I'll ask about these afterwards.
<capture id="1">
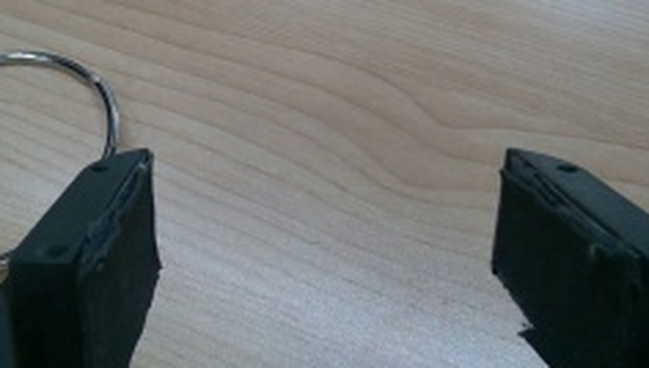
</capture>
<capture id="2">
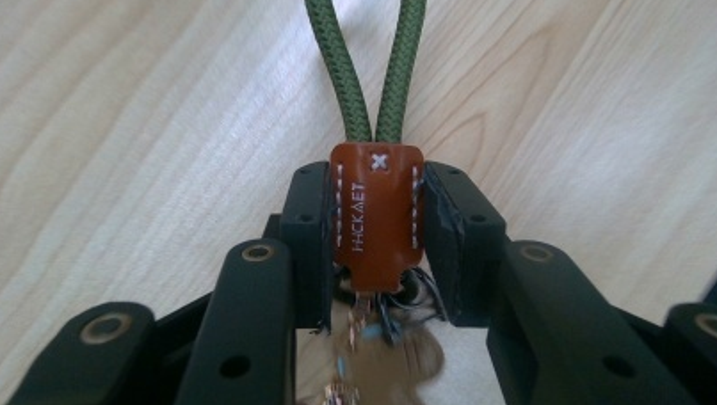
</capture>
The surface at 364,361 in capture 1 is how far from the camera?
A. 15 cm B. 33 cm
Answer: A
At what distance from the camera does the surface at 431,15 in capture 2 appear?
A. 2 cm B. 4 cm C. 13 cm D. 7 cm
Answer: C
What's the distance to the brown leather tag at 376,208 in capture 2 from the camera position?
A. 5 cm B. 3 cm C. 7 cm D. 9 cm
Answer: D
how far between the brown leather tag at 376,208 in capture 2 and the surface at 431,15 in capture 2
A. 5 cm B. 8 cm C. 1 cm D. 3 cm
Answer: B
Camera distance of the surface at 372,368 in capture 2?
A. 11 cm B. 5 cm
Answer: A
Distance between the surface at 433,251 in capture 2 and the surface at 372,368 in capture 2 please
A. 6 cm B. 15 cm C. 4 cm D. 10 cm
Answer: C
